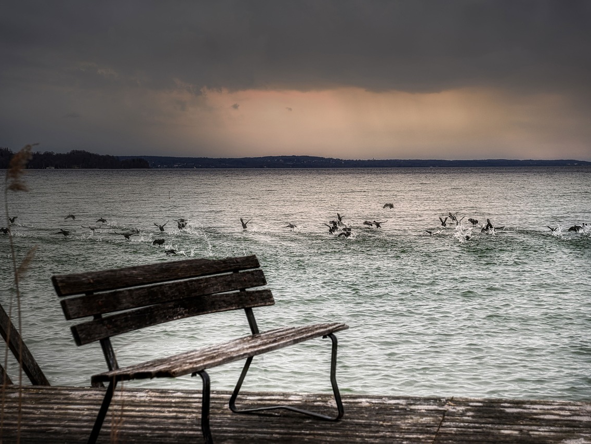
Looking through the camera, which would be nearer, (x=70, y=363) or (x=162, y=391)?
(x=162, y=391)

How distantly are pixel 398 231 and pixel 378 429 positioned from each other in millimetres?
25106

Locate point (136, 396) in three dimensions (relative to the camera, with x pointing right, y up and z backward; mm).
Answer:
(-1143, -1259, -4192)

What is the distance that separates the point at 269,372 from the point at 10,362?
3.74 m

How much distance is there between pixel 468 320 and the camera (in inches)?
408

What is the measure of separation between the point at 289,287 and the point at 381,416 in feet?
32.7

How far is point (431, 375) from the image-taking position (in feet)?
24.3

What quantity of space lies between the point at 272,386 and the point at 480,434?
401cm

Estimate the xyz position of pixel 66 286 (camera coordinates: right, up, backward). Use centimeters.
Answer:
(-118, -33, -300)

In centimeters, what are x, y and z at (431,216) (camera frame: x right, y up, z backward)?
(875, 33, -3750)

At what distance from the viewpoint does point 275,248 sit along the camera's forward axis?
21.3m

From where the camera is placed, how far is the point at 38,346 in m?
8.97

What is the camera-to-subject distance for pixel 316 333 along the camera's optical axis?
3.52m

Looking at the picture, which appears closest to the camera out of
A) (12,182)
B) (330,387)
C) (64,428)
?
(12,182)

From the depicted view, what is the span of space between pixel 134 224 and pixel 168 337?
82.9ft

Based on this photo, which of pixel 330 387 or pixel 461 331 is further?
pixel 461 331

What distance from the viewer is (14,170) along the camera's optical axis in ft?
6.91

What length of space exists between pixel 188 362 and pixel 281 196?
222 feet

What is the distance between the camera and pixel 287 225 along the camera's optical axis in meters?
30.7

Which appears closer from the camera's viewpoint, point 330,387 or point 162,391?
point 162,391

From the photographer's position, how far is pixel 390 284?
1396 cm

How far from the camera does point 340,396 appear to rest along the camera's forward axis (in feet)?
12.5

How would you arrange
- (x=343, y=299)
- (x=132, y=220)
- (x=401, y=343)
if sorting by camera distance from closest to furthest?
(x=401, y=343) → (x=343, y=299) → (x=132, y=220)
